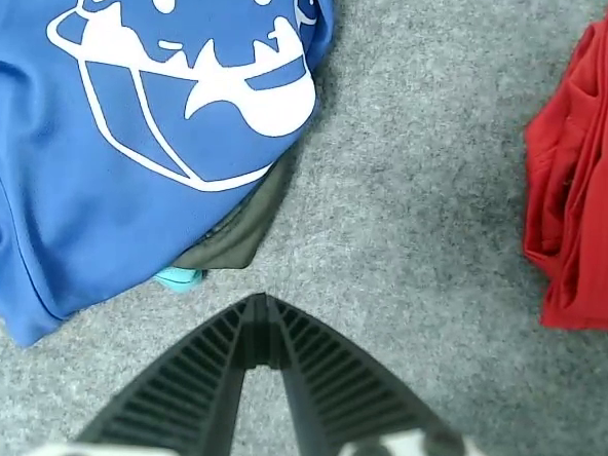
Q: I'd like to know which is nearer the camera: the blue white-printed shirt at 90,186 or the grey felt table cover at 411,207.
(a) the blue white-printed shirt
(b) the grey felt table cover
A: a
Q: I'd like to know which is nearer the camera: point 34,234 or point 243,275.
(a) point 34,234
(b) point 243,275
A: a
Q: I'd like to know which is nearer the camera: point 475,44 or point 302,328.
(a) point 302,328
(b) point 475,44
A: a
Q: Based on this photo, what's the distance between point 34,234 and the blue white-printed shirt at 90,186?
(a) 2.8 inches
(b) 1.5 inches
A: b
